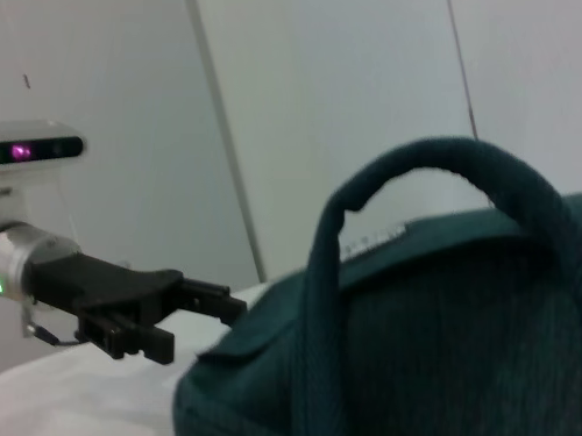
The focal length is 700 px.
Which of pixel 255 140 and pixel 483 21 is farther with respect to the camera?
pixel 255 140

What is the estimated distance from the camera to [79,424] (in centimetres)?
58.8

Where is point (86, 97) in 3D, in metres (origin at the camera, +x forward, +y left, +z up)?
(1.428, 0.413, 0.245)

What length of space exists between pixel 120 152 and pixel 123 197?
9.3 centimetres

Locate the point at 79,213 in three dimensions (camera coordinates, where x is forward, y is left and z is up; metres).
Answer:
(1.466, 0.440, 0.010)

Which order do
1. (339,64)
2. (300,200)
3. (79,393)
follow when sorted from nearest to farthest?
(79,393)
(339,64)
(300,200)

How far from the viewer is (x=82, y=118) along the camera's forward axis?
1.433 m

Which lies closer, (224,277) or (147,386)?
(147,386)

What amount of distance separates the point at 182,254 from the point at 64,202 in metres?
0.265

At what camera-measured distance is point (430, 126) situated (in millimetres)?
854

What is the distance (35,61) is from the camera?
139.6 cm

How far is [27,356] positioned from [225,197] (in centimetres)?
53.7

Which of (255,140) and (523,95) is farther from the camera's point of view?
(255,140)

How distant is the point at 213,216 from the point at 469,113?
830 mm

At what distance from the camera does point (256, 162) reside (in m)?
1.387

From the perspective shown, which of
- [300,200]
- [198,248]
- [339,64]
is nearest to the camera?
[339,64]

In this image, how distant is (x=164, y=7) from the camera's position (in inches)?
56.47

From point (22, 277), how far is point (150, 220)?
94.4 cm

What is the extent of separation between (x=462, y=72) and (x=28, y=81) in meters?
0.946

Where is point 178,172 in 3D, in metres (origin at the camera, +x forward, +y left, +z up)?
(1.494, 0.239, 0.096)

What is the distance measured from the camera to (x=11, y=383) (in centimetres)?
73.9

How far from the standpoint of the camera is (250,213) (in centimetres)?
150.7

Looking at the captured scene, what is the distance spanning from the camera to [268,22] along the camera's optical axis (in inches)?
45.27
